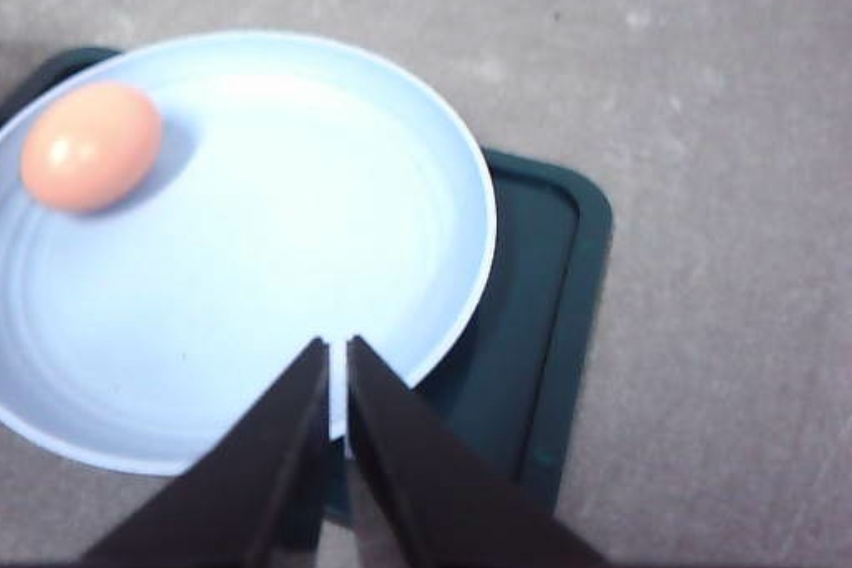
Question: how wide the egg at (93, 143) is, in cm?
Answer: That'd be about 5.7 centimeters.

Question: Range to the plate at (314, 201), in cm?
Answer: Depth: 30.0 centimeters.

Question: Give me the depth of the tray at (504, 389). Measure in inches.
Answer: Roughly 9.9 inches.

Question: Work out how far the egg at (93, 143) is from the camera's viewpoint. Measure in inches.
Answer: 11.0 inches or so.

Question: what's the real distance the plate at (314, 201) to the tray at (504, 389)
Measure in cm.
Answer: Looks like 10.2 centimeters.

